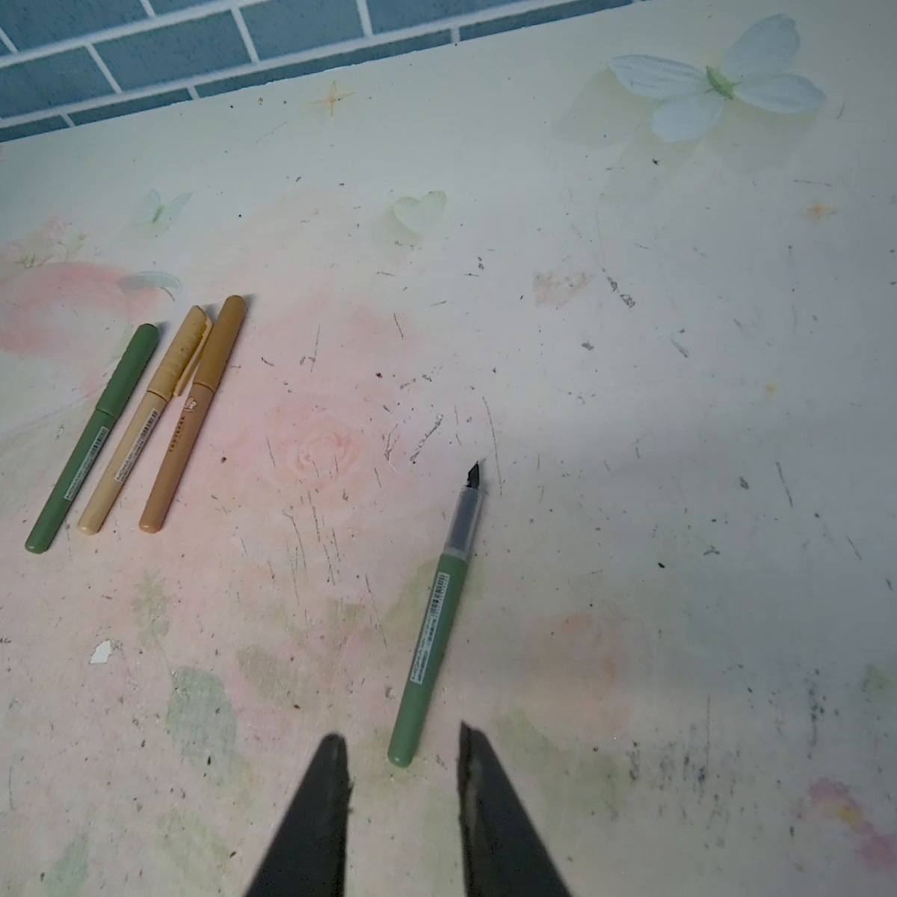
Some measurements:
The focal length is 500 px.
Input: Which direction should the gripper move sideways to give the green cap at (146,338) a wide berth?
Output: right
Input: Should the gripper move to the right or to the left in order to pull away from the green pen at (125,378)?
Output: right
Input: As seen in the frame, on which horizontal side of the brown pen at (230,319) are the fingertips?
Output: right
